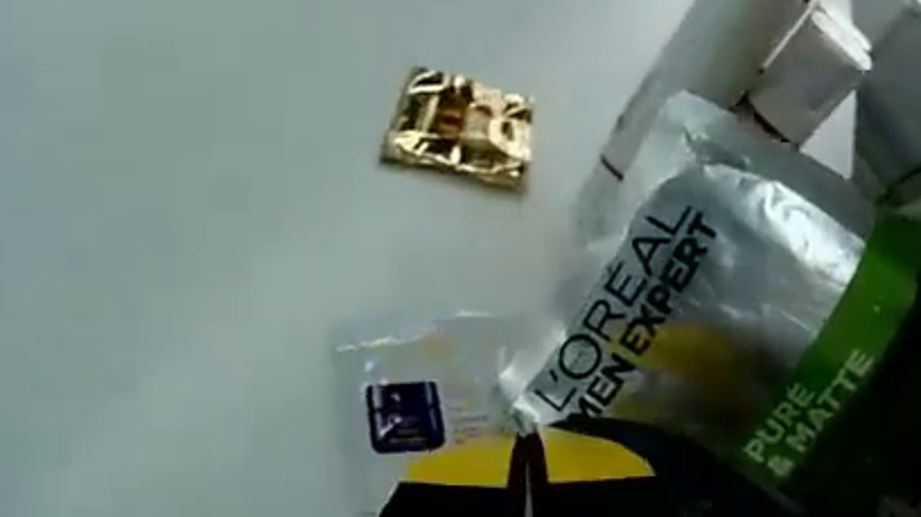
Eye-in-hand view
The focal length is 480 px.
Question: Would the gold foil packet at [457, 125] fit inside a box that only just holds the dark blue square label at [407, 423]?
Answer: No

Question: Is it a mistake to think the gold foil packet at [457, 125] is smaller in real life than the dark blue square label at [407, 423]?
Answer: Yes

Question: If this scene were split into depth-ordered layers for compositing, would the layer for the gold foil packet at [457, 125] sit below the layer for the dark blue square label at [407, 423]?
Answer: Yes

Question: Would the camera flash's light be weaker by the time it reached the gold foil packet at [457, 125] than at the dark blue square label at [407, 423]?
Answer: Yes

